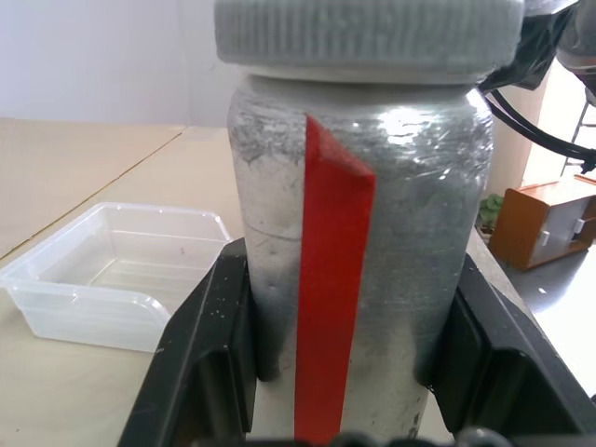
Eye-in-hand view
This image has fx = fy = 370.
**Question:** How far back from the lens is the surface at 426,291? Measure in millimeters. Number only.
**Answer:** 61

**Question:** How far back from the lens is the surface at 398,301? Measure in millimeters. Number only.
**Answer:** 60

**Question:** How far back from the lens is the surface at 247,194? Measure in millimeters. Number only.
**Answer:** 62

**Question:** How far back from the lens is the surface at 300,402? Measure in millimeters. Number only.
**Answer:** 70

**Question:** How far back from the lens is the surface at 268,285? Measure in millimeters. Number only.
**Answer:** 65

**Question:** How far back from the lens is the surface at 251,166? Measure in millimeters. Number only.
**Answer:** 60

